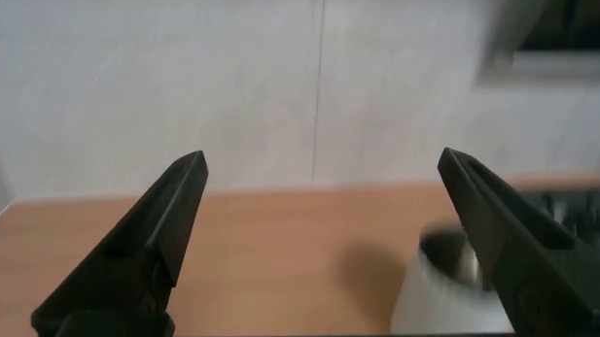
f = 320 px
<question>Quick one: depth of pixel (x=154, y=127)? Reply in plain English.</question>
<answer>It's about 766 mm away.</answer>
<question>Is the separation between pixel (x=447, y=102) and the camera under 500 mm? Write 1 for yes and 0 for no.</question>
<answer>0</answer>
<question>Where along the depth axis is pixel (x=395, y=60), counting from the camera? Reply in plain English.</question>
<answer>The depth is 763 mm.</answer>
